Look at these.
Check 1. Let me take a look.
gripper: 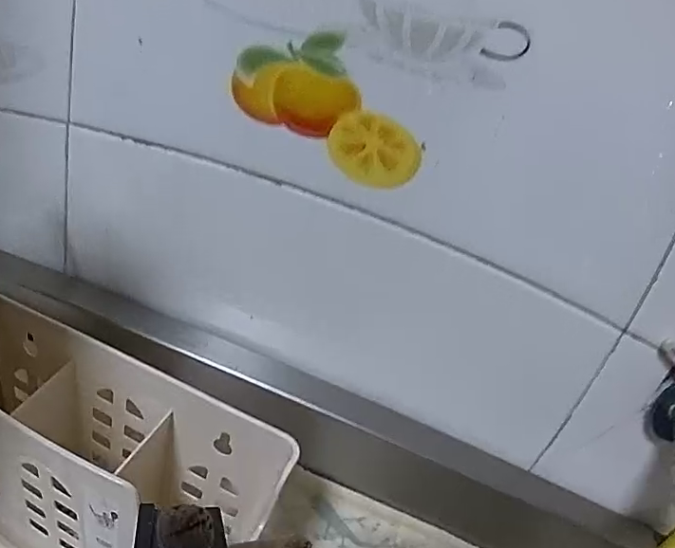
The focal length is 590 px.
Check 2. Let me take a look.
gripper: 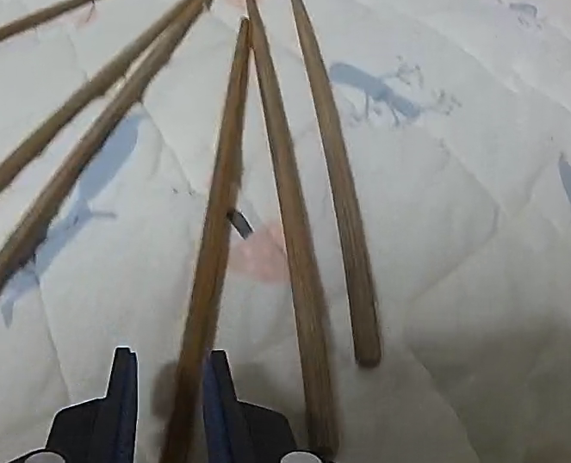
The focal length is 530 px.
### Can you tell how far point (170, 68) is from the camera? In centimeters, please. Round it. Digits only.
23

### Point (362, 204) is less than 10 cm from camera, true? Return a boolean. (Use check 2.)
False

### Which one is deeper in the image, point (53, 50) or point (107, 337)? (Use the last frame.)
point (53, 50)

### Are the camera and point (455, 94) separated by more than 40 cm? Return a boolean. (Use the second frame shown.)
False

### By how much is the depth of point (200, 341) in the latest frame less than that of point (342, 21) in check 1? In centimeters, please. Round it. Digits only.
11

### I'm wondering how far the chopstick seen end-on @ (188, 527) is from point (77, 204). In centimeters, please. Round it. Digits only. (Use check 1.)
28

